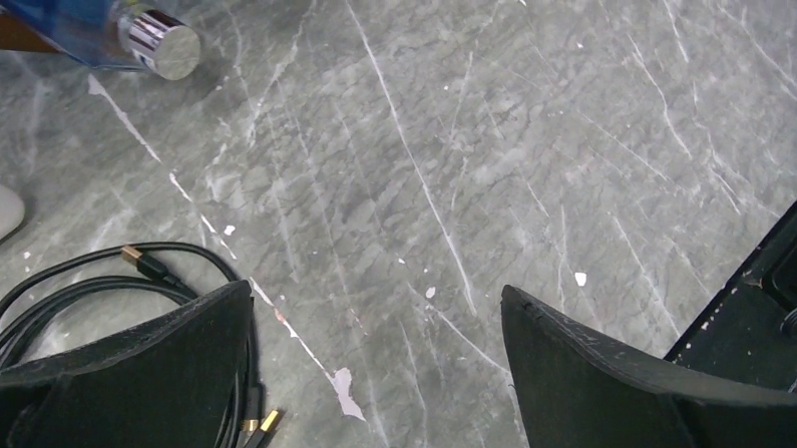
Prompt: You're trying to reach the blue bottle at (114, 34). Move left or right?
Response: Confirmed: left.

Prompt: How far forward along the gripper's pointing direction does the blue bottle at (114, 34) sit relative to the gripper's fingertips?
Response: Roughly 17.0 centimetres ahead of the tips.

